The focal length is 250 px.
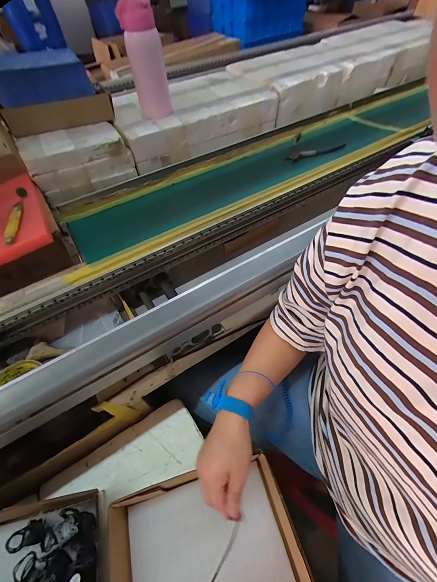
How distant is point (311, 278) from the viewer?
304 mm

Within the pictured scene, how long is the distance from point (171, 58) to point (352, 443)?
5.036 feet

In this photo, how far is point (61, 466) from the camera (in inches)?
16.99

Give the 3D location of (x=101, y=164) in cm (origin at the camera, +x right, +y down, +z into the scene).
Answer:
(-27.0, -28.6, 59.8)

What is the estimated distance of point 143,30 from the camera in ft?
1.811

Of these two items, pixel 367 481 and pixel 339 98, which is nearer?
pixel 367 481

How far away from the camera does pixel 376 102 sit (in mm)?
778

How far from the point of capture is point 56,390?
29.5 centimetres

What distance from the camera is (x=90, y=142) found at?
1.869ft

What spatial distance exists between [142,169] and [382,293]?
62.9 cm

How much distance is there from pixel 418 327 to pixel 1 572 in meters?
0.597

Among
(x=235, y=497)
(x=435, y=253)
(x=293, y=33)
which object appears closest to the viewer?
(x=435, y=253)

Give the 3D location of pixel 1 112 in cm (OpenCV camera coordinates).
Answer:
(-45.5, -37.1, 54.9)

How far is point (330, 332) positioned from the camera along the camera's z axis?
0.943ft

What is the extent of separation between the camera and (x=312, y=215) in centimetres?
64.4

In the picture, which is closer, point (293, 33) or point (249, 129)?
point (249, 129)

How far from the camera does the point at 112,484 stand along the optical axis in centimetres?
41.8

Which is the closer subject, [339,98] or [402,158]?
[402,158]

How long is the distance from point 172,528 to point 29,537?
20.0 centimetres

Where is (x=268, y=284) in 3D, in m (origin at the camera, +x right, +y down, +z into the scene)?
(0.079, -0.009, 0.409)

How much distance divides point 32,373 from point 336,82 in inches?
43.48

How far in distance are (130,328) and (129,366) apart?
53 millimetres

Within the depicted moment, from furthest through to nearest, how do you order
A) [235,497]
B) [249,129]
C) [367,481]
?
[249,129]
[235,497]
[367,481]
